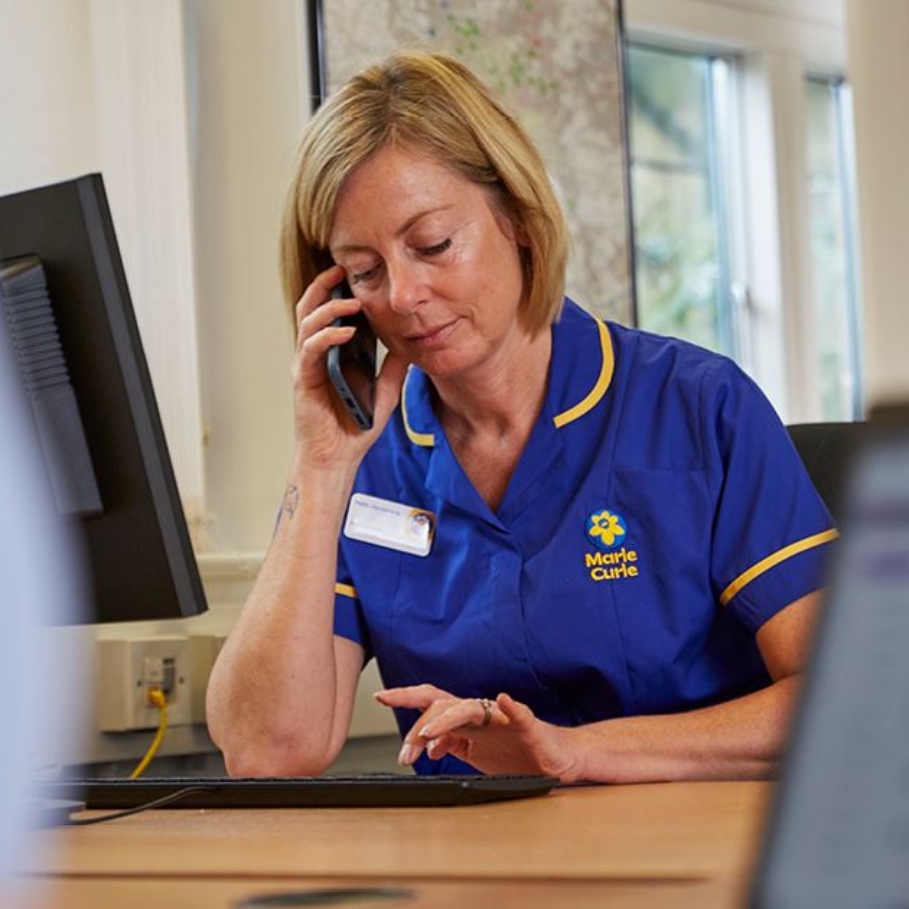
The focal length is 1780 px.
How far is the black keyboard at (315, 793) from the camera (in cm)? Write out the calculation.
Opposite edges: (72, 793), (551, 790)
Physical span ≈ 32.5 cm
Span in the image = sqrt((551 - 72)^2 + (793 - 790)^2) = 479 px
Depth = focal length * physical span / span in the image = 1780 * 32.5 / 479 = 120.8 cm
